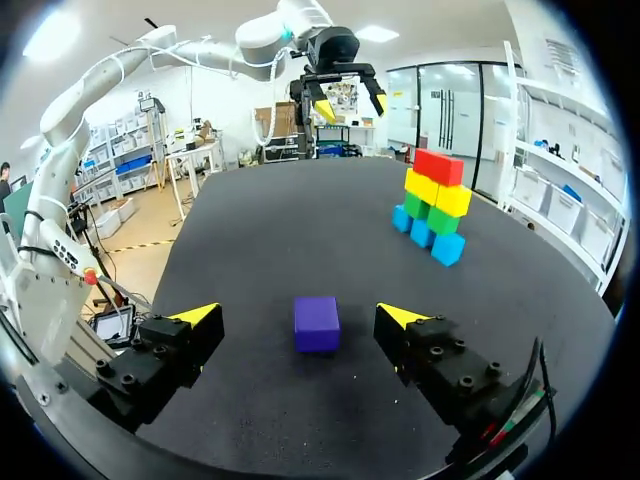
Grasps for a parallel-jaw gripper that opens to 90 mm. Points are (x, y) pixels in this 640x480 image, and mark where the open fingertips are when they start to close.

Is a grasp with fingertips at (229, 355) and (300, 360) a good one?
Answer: No

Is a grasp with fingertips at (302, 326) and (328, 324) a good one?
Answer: No

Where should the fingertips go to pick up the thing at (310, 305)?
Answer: [[282, 331], [349, 329]]

